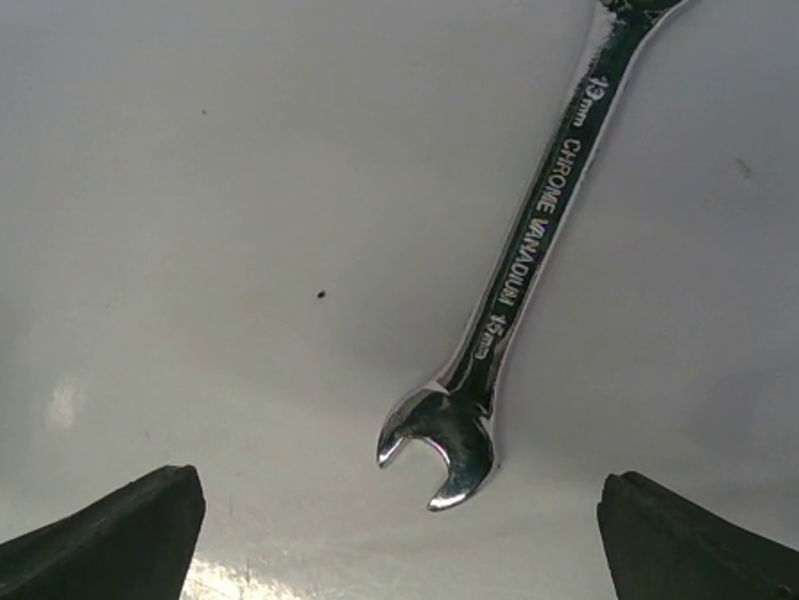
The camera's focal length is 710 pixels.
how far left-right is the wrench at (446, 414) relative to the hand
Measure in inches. From here, 0.6 inches right.
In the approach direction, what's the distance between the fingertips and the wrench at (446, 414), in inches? Roughly 1.4 inches.
